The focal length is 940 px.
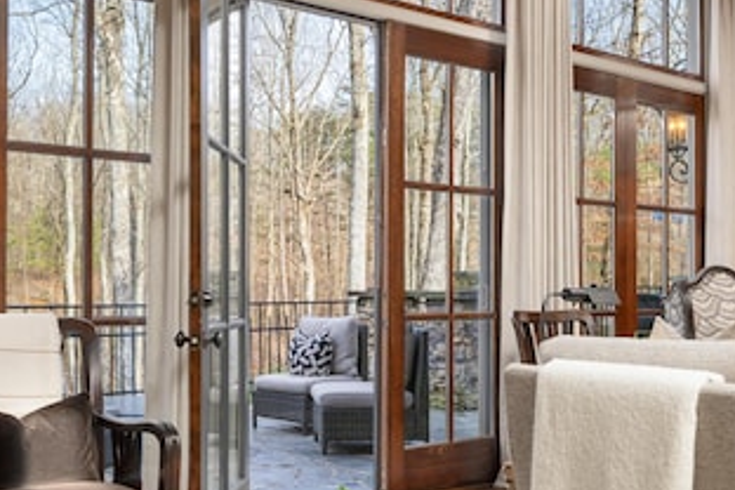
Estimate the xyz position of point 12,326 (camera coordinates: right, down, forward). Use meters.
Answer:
(-1.12, 0.26, 2.87)

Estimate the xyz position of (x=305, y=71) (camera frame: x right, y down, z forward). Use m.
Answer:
(-0.57, -1.54, 8.45)

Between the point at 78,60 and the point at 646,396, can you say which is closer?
the point at 646,396

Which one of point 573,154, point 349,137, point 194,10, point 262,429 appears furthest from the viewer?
point 349,137

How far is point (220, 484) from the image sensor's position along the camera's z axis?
3.37m

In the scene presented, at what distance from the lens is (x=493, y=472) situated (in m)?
4.96

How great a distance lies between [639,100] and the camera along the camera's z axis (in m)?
5.90

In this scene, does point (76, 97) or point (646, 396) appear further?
point (76, 97)

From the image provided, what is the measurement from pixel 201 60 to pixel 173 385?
3.93 ft

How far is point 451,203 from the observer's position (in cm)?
484

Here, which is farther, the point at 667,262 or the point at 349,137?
the point at 349,137

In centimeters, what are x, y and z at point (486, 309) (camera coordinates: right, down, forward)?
(61, 34, 498)

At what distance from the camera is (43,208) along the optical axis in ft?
10.8

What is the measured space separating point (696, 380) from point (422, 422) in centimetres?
258

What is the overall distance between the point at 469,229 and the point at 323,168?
13.0ft

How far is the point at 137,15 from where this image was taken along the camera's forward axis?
142 inches

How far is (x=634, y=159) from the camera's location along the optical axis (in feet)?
19.3

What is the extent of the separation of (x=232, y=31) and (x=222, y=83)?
0.22m

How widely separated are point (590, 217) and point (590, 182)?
0.66ft

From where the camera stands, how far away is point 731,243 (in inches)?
250

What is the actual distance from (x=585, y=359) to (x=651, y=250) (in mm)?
3648

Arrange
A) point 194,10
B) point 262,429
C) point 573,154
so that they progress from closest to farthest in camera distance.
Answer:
point 194,10, point 573,154, point 262,429

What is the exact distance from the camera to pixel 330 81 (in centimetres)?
856
